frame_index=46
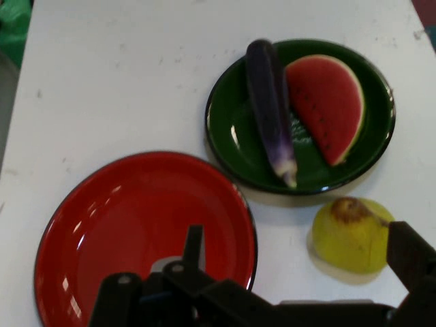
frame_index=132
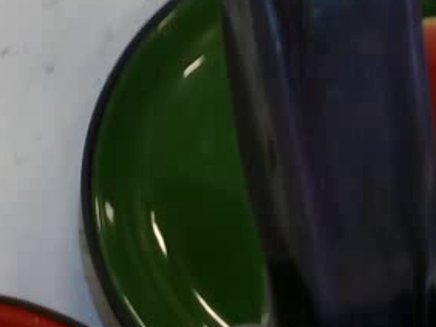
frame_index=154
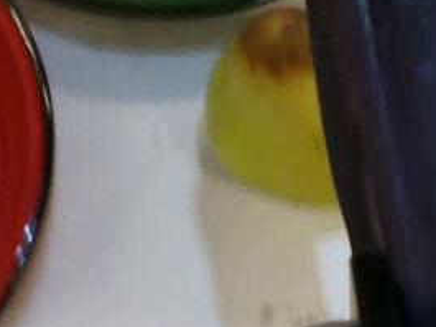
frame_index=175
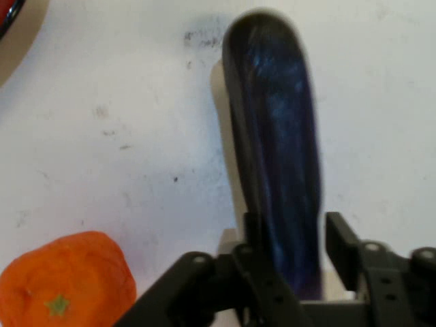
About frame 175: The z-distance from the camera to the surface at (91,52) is 258 millimetres.
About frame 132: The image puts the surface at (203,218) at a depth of 384 millimetres.
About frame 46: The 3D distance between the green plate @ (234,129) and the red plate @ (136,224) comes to 171 millimetres.
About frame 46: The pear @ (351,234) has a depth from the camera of 371 millimetres.
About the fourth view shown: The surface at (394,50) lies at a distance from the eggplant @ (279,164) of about 150 millimetres.
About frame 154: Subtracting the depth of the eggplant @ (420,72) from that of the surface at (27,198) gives 210 millimetres.
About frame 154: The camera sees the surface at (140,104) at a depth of 410 millimetres.
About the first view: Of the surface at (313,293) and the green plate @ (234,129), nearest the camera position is the surface at (313,293).
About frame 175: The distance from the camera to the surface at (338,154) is 253 millimetres.
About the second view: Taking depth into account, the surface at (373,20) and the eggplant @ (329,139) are 21 millimetres apart.
